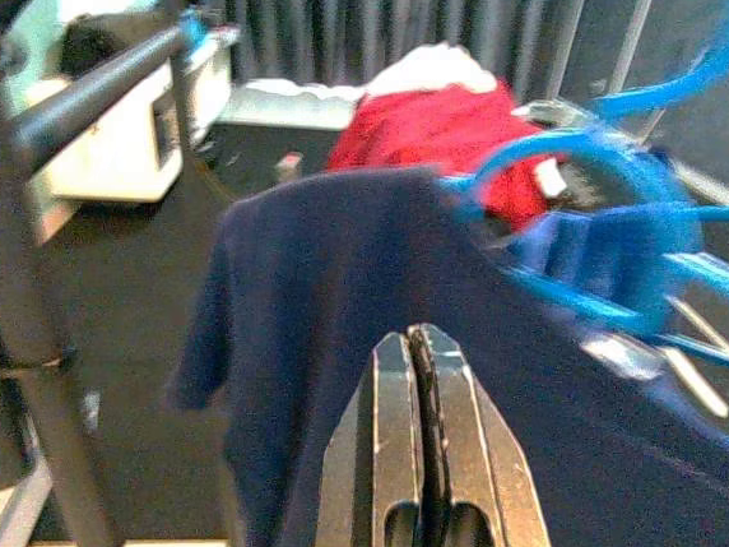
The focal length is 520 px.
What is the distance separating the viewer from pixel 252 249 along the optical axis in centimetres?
26.8

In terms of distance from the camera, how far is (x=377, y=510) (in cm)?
6.6

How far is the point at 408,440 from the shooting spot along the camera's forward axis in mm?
75

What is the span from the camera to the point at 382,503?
66 millimetres

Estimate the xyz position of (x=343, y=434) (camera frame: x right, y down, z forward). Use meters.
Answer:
(-0.003, 0.025, 0.080)

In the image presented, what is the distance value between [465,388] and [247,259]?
20.5 cm

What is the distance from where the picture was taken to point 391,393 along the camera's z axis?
8.3cm

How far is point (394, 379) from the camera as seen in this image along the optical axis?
86 millimetres

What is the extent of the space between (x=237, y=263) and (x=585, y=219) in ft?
0.564

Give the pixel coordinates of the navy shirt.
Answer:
[329, 270]

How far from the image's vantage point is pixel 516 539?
2.49 inches

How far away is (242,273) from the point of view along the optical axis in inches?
10.81

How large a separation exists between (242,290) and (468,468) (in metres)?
0.222

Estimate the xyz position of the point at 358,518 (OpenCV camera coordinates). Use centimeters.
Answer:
(-0.1, 3.2, 6.7)
